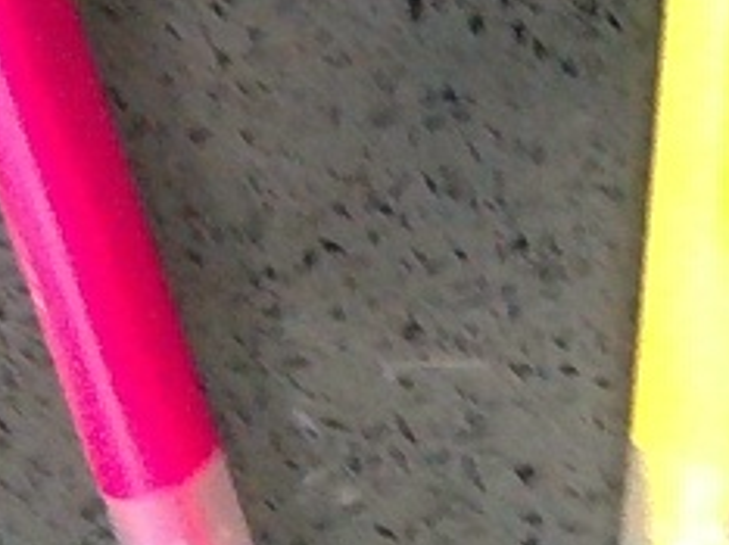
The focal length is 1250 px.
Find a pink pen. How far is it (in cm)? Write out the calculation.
Pixel: (54, 272)
Endpoints: (10, 242), (137, 199)
Size in the image = sqrt((137 - 10)^2 + (242 - 199)^2) = 134 px
True size: about 1.5 cm
Depth = focal length * true size / size in the image = 1250 * 1.5 / 134 = 14.0 cm
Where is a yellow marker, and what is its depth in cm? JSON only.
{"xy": [724, 151], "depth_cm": 13.5}
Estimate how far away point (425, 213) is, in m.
0.153
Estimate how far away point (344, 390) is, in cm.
15.5
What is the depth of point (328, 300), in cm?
15.4
